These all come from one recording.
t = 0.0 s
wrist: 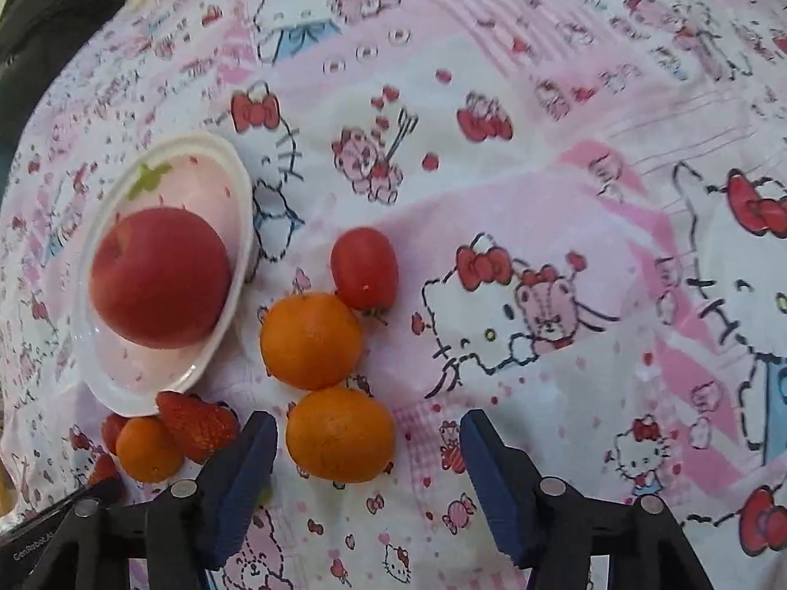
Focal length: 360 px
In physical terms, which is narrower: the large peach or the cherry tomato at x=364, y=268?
The cherry tomato
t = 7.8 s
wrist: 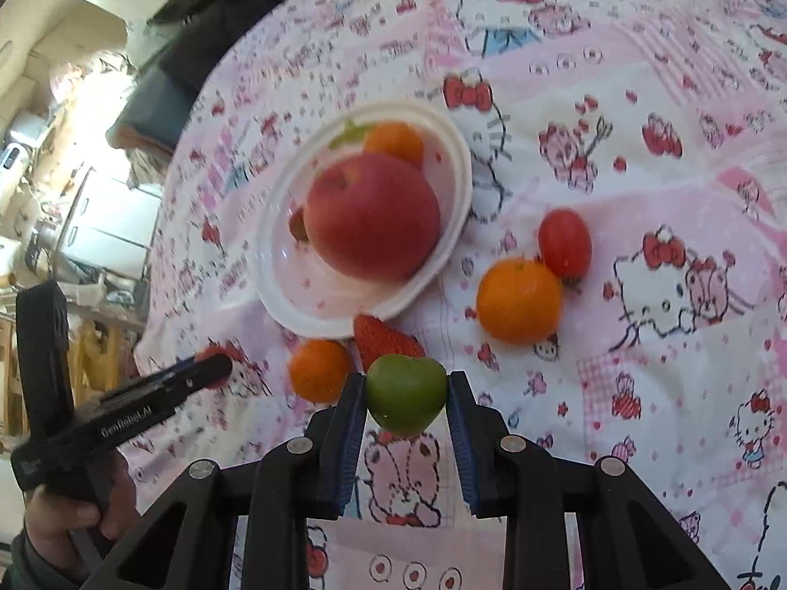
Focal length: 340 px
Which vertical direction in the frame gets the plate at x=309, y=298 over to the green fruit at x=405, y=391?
Down
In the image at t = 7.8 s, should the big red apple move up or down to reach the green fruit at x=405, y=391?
Down
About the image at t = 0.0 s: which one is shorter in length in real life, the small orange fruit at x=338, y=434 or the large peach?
The small orange fruit
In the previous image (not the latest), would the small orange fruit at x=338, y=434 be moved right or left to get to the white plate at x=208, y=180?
Left
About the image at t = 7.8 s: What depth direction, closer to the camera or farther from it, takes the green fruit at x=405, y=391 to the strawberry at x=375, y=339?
Farther
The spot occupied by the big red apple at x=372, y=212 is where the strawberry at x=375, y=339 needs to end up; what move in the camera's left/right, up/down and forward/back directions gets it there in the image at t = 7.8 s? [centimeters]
Left: 0.1 centimetres / up: 6.8 centimetres / back: 0.6 centimetres
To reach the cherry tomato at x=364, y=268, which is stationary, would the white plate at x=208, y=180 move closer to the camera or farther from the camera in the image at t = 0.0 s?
Closer
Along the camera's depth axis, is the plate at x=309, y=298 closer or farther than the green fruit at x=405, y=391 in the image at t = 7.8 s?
Farther
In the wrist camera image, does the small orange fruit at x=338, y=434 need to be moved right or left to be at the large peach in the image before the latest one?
Left
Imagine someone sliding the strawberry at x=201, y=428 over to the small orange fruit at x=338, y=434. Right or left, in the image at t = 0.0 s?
Right
